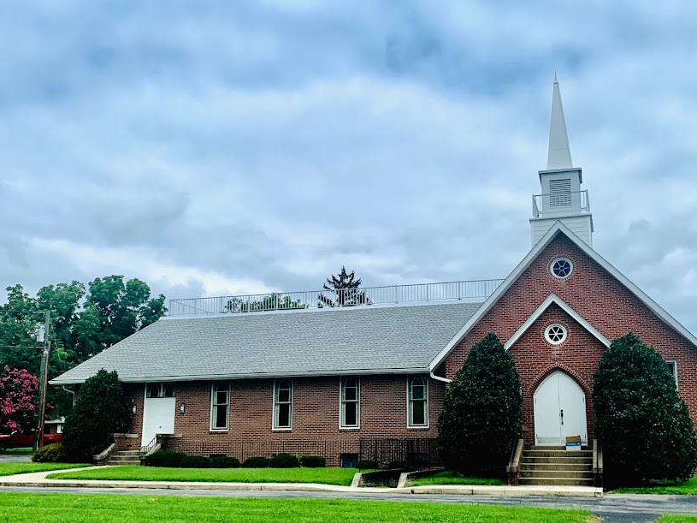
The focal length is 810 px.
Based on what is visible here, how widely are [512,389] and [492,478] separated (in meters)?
2.62

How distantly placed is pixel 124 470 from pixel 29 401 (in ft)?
59.3

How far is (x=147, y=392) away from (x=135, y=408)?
768 mm

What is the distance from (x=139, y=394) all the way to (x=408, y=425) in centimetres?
1083

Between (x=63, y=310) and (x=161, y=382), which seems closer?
(x=161, y=382)

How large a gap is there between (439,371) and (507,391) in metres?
3.85

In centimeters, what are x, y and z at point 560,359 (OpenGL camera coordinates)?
(629, -289, -2380)

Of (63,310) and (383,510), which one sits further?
(63,310)

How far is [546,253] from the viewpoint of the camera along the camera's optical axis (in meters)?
24.7

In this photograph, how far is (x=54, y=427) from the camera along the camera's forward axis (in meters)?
55.5

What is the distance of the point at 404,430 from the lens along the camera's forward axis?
27.2 meters

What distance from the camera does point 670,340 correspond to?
2303 centimetres

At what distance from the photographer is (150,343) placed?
34781 millimetres

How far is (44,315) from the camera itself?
166 ft

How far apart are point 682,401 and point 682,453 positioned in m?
1.54

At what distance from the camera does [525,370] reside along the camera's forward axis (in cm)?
2403

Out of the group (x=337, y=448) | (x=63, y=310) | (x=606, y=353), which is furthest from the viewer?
(x=63, y=310)

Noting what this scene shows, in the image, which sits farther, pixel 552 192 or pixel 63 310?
pixel 63 310

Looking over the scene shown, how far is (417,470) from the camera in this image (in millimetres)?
23931

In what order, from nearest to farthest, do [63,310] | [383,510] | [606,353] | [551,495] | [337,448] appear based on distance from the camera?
[383,510] → [551,495] → [606,353] → [337,448] → [63,310]

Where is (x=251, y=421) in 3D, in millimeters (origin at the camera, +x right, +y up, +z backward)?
(-3494, -5794, -29436)

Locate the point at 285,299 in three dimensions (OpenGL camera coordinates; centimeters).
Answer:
(-292, -174, -3755)

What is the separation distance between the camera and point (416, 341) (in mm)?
29218
